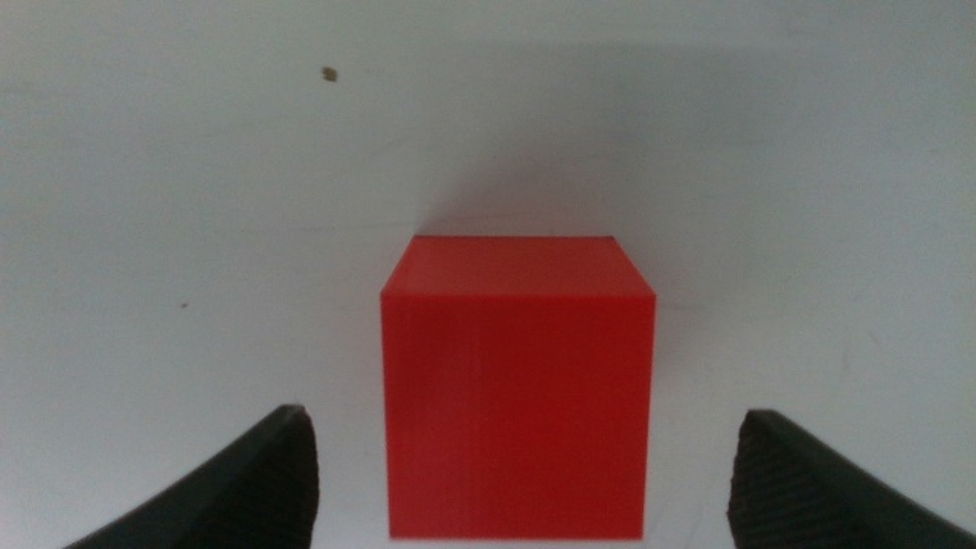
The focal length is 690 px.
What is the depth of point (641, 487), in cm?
13.4
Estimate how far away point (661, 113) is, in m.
0.16
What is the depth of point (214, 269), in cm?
16.9
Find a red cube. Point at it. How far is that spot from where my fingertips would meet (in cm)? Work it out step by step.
Where the fingertips would meet: at (520, 464), depth ≈ 11.9 cm
Red cube: at (520, 313), depth ≈ 12.2 cm
Forward = object depth - fingertip depth = 12.2 - 11.9 = 0.3 cm
Right of the fingertips ≈ 0.0 cm
Down from the fingertips ≈ -2.6 cm
Distance = √(forward² + right² + down²) = √(0.3² + 0.0² + (-2.6)²) = 2.6 cm
